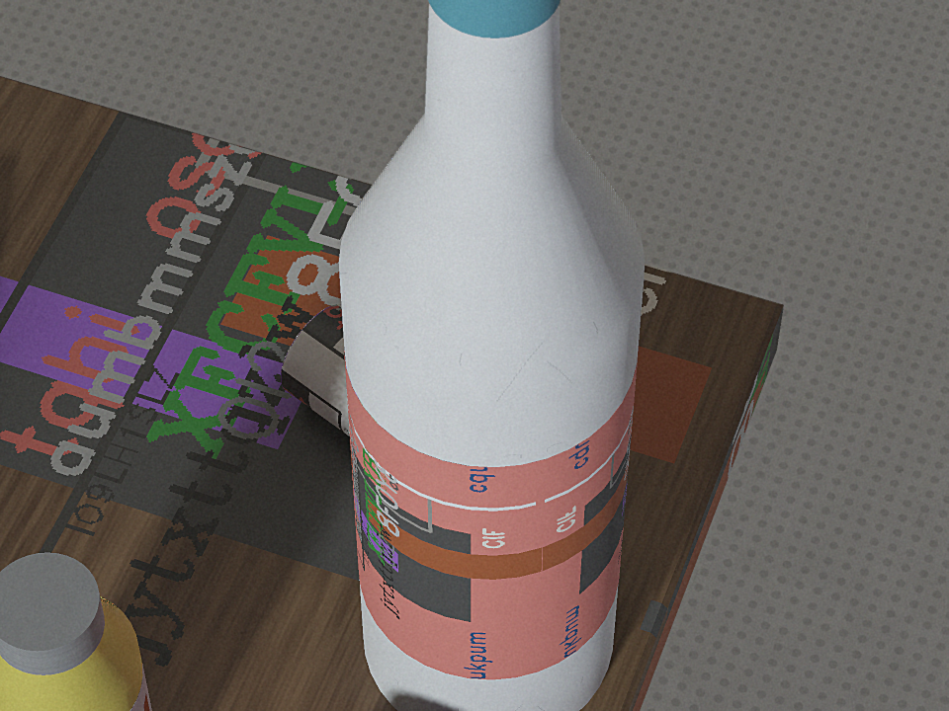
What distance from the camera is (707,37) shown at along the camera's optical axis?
1.785m

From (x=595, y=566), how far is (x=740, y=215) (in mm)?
966

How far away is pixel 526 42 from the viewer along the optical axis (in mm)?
597

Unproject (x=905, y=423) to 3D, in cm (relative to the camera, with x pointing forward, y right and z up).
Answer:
(160.8, 25.3, -4.0)

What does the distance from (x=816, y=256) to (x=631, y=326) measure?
1.020 m

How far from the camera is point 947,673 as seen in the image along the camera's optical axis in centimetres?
151.1

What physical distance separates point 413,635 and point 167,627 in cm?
9.9

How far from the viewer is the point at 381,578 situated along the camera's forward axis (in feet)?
2.497

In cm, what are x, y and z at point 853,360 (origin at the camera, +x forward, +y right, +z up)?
(163.5, 22.6, -0.3)

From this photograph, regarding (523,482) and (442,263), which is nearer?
(442,263)

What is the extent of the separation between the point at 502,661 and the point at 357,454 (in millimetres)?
83

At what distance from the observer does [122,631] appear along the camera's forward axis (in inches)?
29.27

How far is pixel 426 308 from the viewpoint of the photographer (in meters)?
0.652

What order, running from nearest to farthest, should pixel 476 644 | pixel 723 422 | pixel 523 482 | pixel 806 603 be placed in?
pixel 523 482
pixel 476 644
pixel 723 422
pixel 806 603

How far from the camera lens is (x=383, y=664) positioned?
80.3 centimetres

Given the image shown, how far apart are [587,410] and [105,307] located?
10.58 inches

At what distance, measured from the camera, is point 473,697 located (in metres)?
0.787

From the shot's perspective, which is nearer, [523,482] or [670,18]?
[523,482]

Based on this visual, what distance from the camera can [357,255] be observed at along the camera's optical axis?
0.668 meters

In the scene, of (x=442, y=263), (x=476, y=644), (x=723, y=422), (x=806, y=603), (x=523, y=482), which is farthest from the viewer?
(x=806, y=603)

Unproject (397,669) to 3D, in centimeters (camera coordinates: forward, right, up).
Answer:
(79.5, -2.2, -9.1)

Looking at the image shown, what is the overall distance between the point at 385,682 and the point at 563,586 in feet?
0.294
